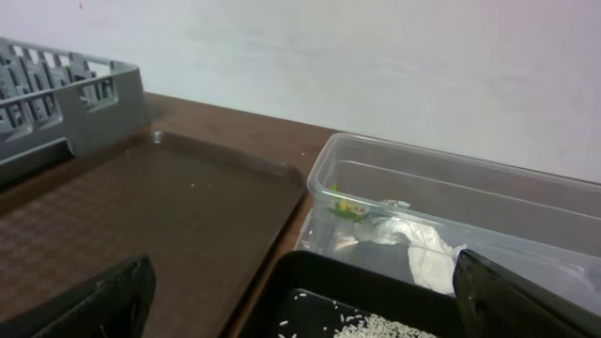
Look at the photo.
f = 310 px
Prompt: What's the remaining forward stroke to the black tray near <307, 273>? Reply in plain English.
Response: The remaining forward travel before the fingers are even with the black tray near <307, 273> is 0.141 m.

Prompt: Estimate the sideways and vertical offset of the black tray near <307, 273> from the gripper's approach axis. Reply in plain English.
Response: To center the black tray near <307, 273> on the tool axis, the gripper moves 0.008 m right and 0.132 m down.

